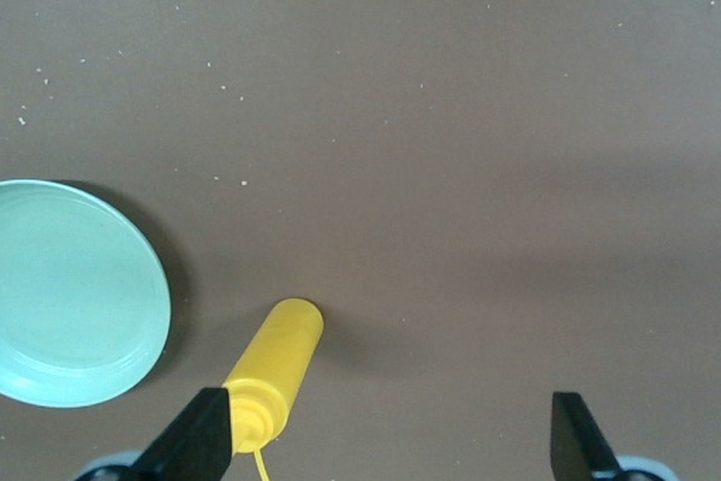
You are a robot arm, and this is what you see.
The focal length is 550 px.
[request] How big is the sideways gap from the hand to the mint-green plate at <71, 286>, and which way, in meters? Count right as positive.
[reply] -0.292
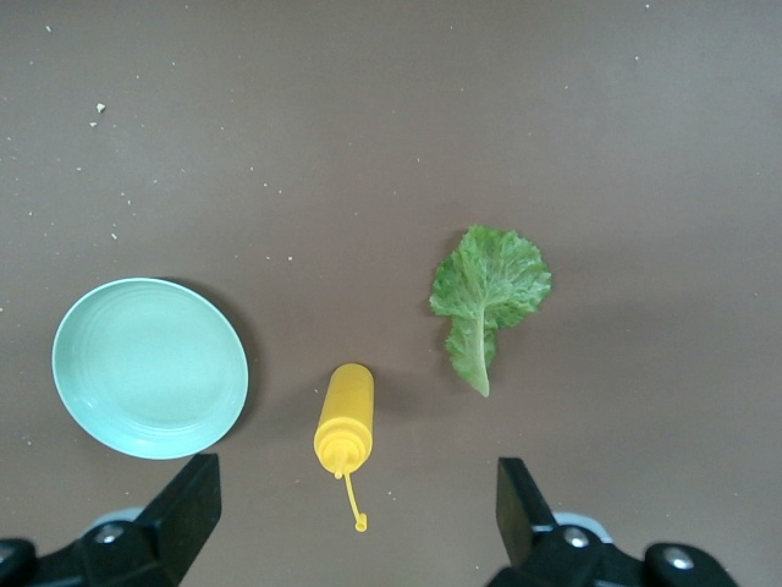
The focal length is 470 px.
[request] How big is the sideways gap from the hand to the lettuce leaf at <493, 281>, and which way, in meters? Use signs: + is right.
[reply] 0.114
